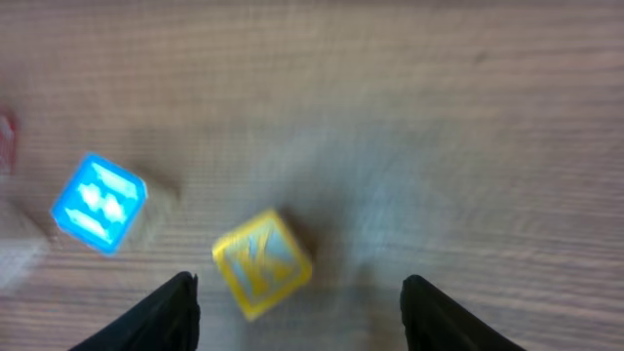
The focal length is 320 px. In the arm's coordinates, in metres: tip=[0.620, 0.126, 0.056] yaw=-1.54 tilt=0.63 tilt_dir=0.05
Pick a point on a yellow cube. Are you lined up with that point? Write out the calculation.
Yellow cube: pixel (263, 262)
Going straight down, the gripper lands at: (310, 276)
Offset right in the image ≈ -0.019 m
Offset up in the image ≈ 0.006 m
Image right, in the arm's axes = (cos(yaw), sin(yaw)) = (cos(-1.54), sin(-1.54)) = (0.031, -1.000)
Image up, in the arm's axes = (-sin(yaw), cos(yaw)) = (1.000, 0.031)
Move = offset right × image right + offset up × image up = -0.019 × (0.031, -1.000) + 0.006 × (1.000, 0.031) = (0.005, 0.019) m
New position = tip + move = (0.620, 0.126) + (0.005, 0.019) = (0.625, 0.145) m
Length of the move = √(0.005² + 0.019²) = 0.01965 m
Lined up (within 0.02 m)? 0.01965 < 0.02, so yes
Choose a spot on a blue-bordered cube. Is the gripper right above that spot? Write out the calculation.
Blue-bordered cube: pixel (98, 205)
Going straight down, the gripper lands at: (310, 276)
Offset right in the image ≈ -0.087 m
Offset up in the image ≈ 0.029 m
Image right, in the arm's axes = (cos(yaw), sin(yaw)) = (cos(-1.54), sin(-1.54)) = (0.031, -1.000)
Image up, in the arm's axes = (-sin(yaw), cos(yaw)) = (1.000, 0.031)
Move = offset right × image right + offset up × image up = -0.087 × (0.031, -1.000) + 0.029 × (1.000, 0.031) = (0.026, 0.088) m
New position = tip + move = (0.620, 0.126) + (0.026, 0.088) = (0.646, 0.214) m
Length of the move = √(0.026² + 0.088²) = 0.092 m
Lined up (within 0.02 m)? 0.092 ≥ 0.02, so no
